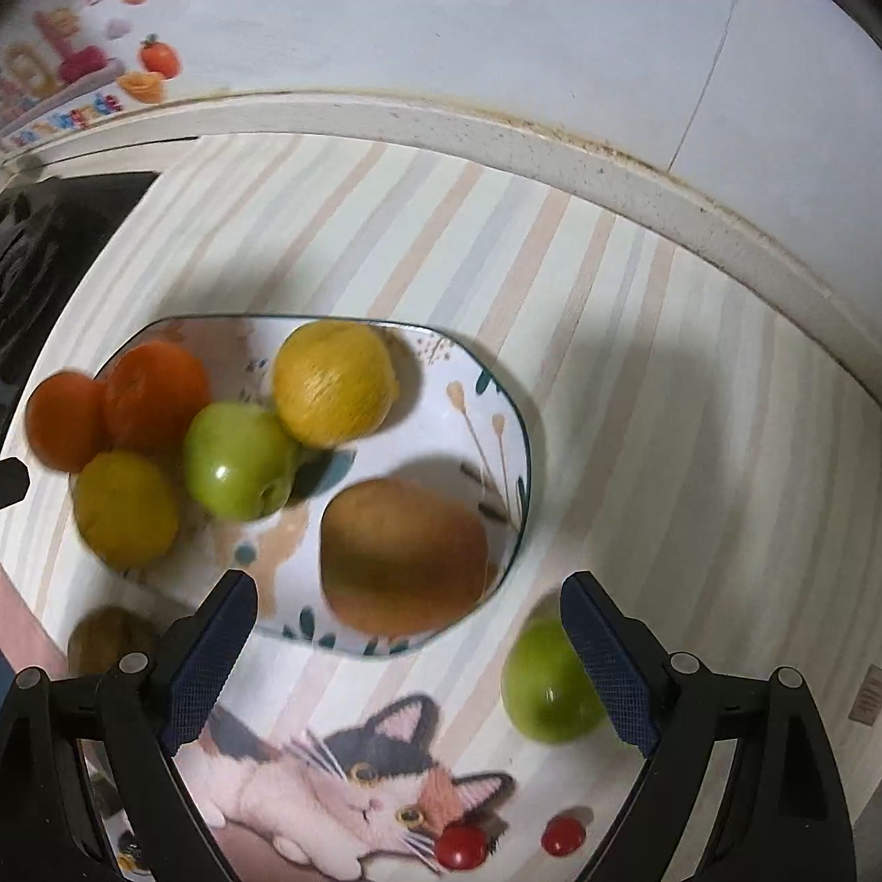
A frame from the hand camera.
> Would a robot be mistaken if it reported that the green apple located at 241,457 appears right of the brown fruit located at 404,555 in the camera image?
a: yes
b: no
a
> Pushing a blind up over this picture from the bottom, which disappears first: the green apple or the green fruit located at 547,690?
a: the green apple
b: the green fruit
b
> If I'm facing the camera, should I look to my left or right of the green apple to find the brown fruit located at 404,555?
a: left
b: right
a
